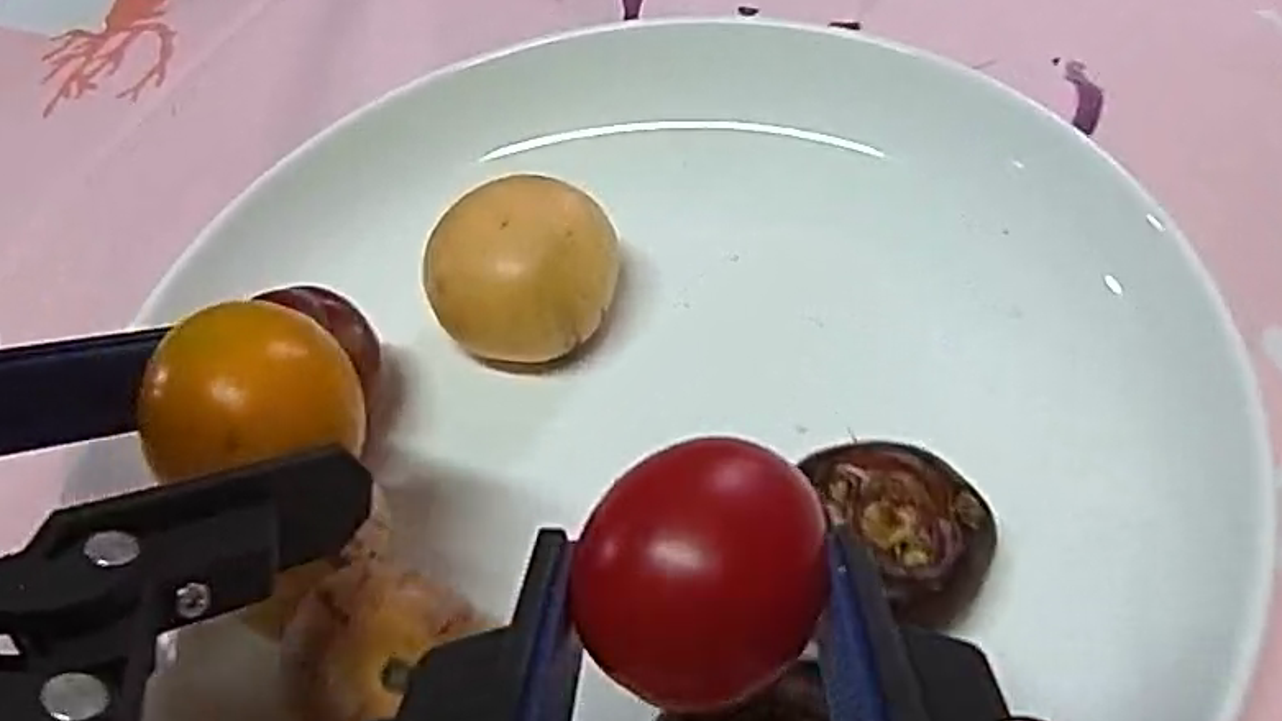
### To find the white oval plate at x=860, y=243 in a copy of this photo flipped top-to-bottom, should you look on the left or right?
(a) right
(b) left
(a) right

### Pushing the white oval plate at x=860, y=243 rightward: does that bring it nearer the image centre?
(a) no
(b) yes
(a) no

